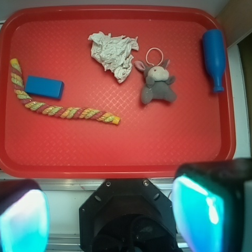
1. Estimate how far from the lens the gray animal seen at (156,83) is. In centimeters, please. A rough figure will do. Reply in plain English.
The camera sees the gray animal seen at (156,83) at a depth of 27 cm.
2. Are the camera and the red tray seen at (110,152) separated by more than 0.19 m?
yes
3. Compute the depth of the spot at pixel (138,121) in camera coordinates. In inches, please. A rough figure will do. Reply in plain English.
The spot at pixel (138,121) appears at a camera distance of 11 in.
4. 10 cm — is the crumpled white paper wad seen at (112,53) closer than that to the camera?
no
